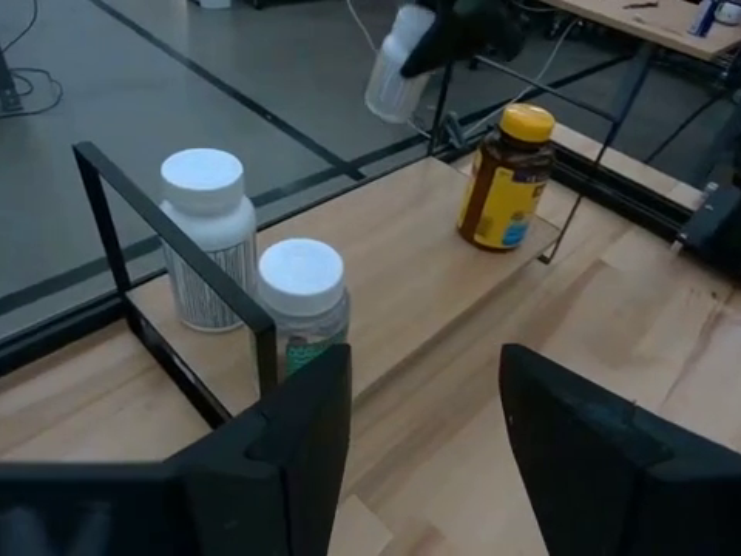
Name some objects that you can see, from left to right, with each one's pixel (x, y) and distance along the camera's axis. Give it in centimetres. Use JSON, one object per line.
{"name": "clear bottle white cap", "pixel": [203, 178], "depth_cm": 32.2}
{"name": "clear bottle white cap", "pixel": [298, 277], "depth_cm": 28.6}
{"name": "clear bottle white cap", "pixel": [392, 98], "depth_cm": 47.2}
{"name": "brown bottle yellow cap", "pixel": [528, 122], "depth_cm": 43.6}

